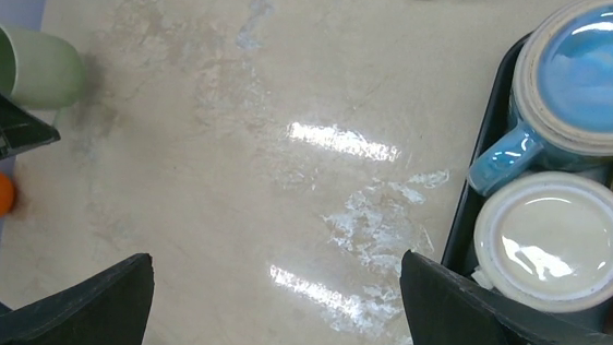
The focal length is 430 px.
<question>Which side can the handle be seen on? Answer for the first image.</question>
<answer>right</answer>
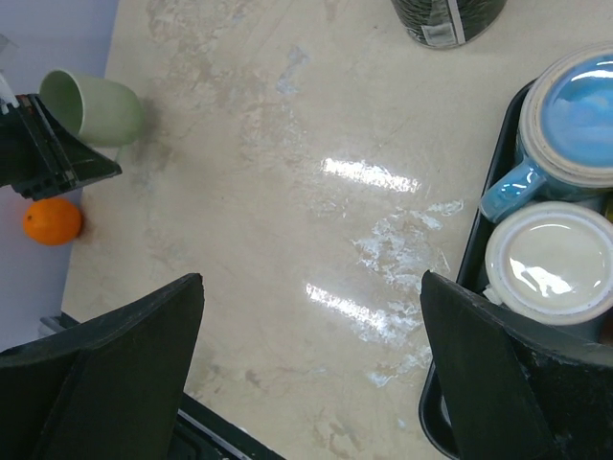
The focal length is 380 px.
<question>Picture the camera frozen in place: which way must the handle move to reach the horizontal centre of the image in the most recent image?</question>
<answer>left</answer>
